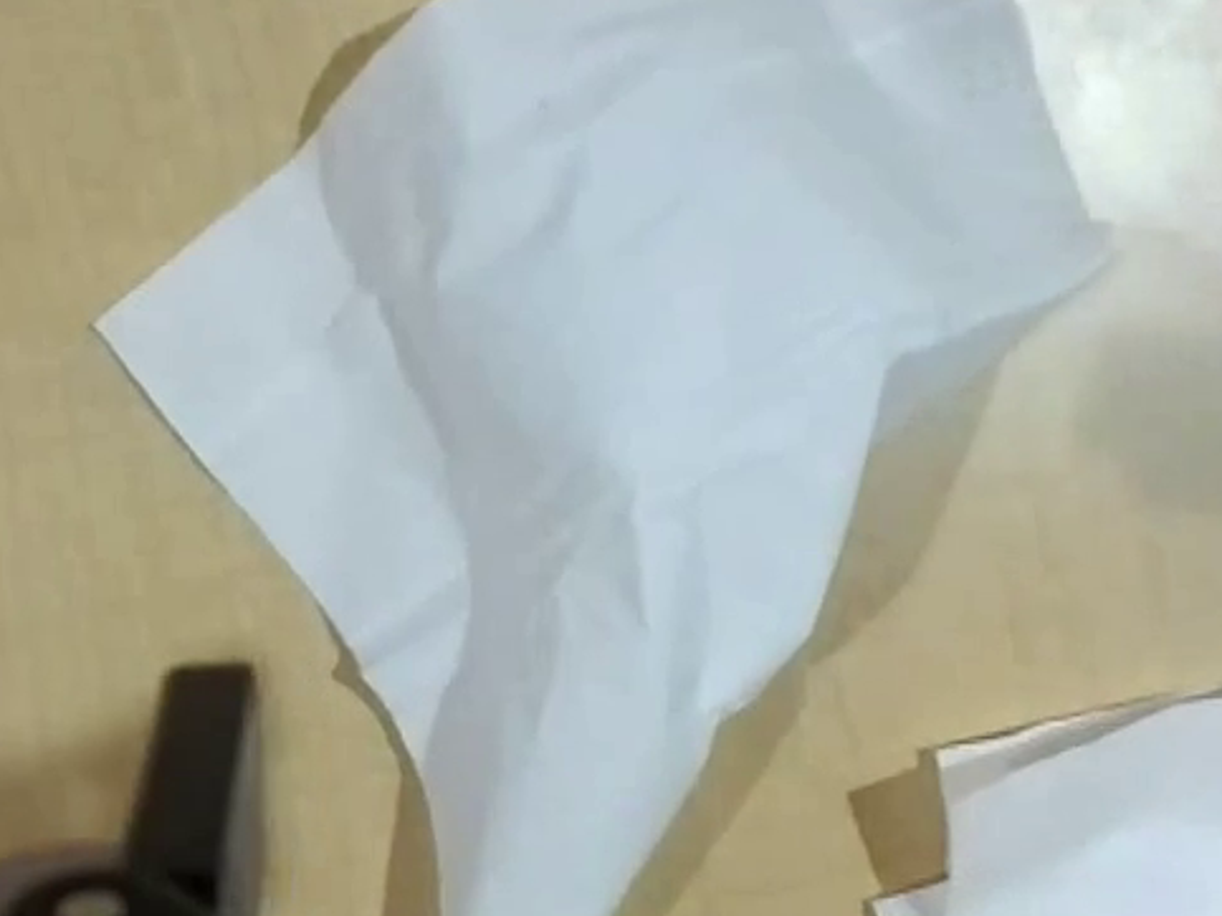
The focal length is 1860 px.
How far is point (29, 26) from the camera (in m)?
0.340
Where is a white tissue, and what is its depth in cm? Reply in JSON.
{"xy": [666, 221], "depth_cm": 31.5}
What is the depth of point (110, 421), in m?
0.350
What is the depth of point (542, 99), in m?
0.314
